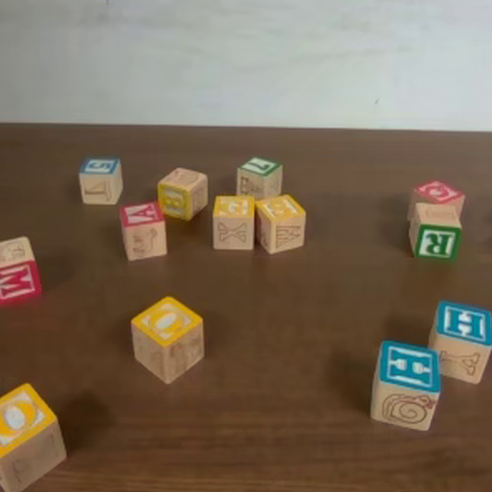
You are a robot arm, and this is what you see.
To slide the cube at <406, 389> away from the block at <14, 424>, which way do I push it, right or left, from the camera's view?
right
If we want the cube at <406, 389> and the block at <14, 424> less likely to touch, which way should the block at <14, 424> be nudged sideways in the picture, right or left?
left
